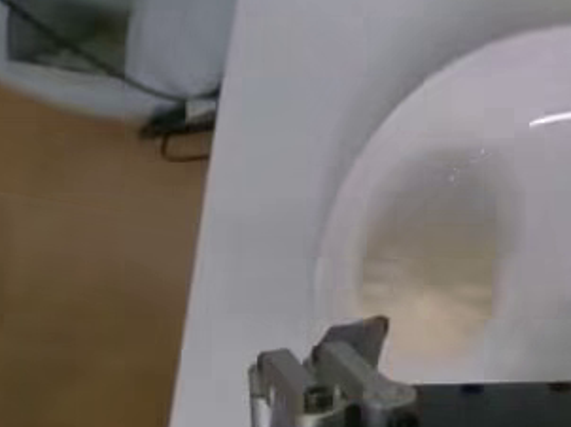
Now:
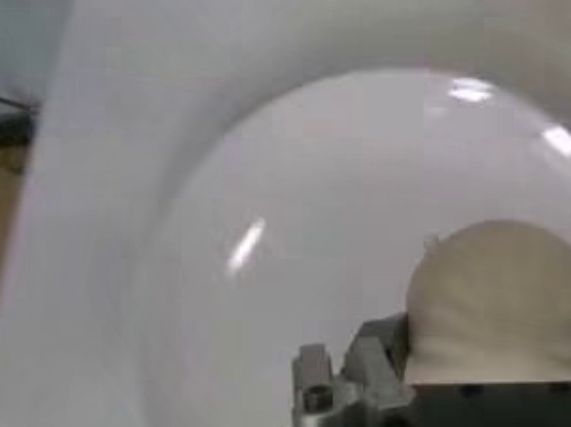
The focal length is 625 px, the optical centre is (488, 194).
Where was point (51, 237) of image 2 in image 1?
[235, 223]
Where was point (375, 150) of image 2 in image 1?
[546, 120]
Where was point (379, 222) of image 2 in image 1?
[552, 197]
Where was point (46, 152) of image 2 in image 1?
[224, 140]
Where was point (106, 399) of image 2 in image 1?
hidden
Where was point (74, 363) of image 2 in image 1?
[263, 347]
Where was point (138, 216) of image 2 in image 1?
[313, 200]
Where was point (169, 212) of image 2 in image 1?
[346, 195]
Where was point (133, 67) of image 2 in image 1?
[299, 49]
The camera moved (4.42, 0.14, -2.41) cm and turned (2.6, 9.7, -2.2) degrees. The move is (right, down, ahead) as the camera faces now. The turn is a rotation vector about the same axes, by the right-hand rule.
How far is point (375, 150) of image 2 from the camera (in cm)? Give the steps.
Match in image 1: (546, 120)
Lens distortion: small
Corrected for the turn = (546, 120) rotated by (-2.6, -9.7, 2.2) degrees = (442, 149)
Parallax in x = 442 − 375 = 67 px
Pixels from centre = 442 − 488 = -46 px
Depth = (focal length × move right − pixels from centre × move ahead) ÷ parallax = (625 × 4.42 − (-46) × (-2.41)) ÷ 67 = (2762.5 − 110.86) ÷ 67 = 2651.64 ÷ 67 = 39.6 cm
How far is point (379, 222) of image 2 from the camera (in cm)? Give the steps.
Match in image 1: (552, 197)
Lens distortion: small
Corrected for the turn = (552, 197) rotated by (-2.6, -9.7, 2.2) degrees = (445, 226)
Parallax in x = 445 − 379 = 66 px
Pixels from centre = 445 − 488 = -43 px
Depth = (focal length × move right − pixels from centre × move ahead) ÷ parallax = (625 × 4.42 − (-43) × (-2.41)) ÷ 66 = (2762.5 − 103.63) ÷ 66 = 2658.87 ÷ 66 = 40.3 cm
